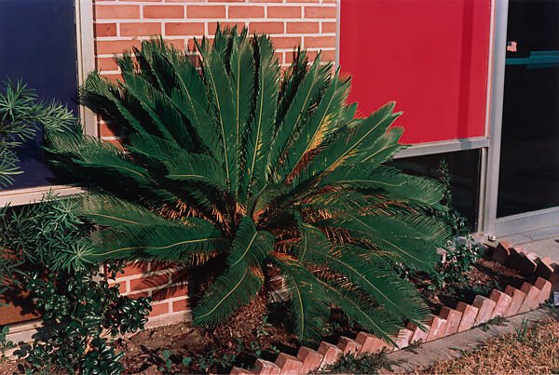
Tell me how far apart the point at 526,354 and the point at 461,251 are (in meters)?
1.11

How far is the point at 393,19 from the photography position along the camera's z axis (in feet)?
16.5

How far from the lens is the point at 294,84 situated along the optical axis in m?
4.25

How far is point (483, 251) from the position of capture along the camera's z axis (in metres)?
5.48

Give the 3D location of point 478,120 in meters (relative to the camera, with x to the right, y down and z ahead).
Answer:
(1.67, -0.56, 5.66)

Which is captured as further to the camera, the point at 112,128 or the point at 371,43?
the point at 371,43

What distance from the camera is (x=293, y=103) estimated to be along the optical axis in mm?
3936

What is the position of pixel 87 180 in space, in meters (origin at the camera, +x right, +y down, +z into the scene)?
(-1.10, -0.04, 3.87)

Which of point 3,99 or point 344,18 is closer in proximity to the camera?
point 3,99

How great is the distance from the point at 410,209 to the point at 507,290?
996mm

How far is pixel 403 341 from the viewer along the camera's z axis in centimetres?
406

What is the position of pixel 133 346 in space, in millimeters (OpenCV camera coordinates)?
(-869, 950, 4023)

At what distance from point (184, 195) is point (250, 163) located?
42cm

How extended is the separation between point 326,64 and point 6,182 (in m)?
2.05

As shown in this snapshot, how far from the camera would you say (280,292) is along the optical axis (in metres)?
4.69

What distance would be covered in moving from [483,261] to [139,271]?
2766mm

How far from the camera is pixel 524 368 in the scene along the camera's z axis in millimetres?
3885

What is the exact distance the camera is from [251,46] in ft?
13.3

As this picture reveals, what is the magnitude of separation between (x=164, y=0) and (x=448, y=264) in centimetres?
276

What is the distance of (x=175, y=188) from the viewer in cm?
379
